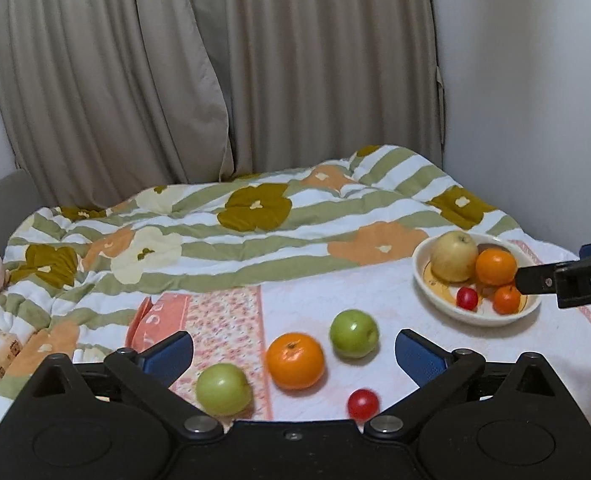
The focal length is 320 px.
(1) The small red fruit near (363, 404) — depth? Tell me briefly.
Solution: It's 25.3 cm away.
(2) Say which is more distant from the camera: the surface at (244, 2) or the surface at (342, 152). Tell me briefly.
Solution: The surface at (342, 152), by depth.
(3) Say how far the surface at (342, 152) is from the small red fruit near (363, 404). Tell me briefly.
Solution: Just about 136.3 cm.
(4) Could you check if the surface at (214, 5) is closer to the camera than 200 cm? Yes or no?
Solution: Yes.
(5) Tell me which of the surface at (82, 383) and the surface at (217, 20) sits nearer to the lens. Tell me briefly.
Solution: The surface at (82, 383) is closer.
(6) camera to the surface at (432, 104) distance pls
Tell me briefly.
Solution: I'd estimate 132.3 cm.
